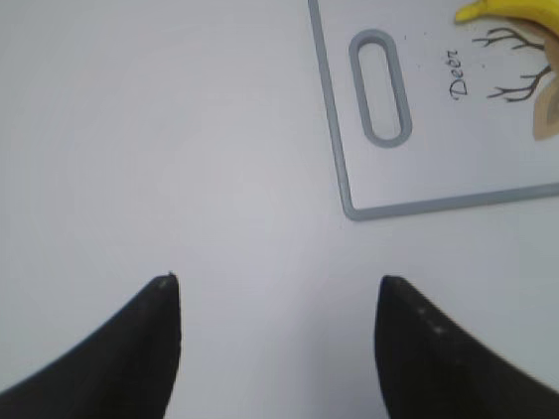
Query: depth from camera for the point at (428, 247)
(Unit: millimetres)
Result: About 396 millimetres.
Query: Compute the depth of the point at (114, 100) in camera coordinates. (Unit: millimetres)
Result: Its depth is about 442 millimetres.
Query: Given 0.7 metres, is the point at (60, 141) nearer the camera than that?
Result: Yes.
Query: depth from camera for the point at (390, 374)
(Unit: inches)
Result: 4.3 inches from the camera.
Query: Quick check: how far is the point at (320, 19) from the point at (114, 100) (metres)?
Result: Straight line: 0.202 metres.
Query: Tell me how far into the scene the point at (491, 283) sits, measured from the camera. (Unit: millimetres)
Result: 387 millimetres, roughly.
